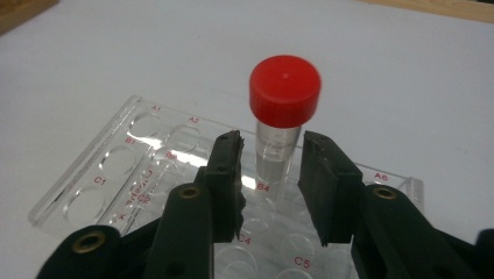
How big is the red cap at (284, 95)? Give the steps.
True size ≈ 2.1 cm
Endpoints: (284, 56), (284, 127)
Size in pixels = 127 - 56 = 71 px
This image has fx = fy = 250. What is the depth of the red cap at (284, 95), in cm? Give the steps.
Distance from the camera = focal length · true size / size in pixels = 250 · 2.1 / 71 = 7.4 cm
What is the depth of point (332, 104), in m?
0.233
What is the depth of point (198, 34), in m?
0.300
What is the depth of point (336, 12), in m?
0.320
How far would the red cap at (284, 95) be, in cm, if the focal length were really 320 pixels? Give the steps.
Distance from the camera = focal length · true size / size in pixels = 320 · 2.1 / 71 = 9.5 cm
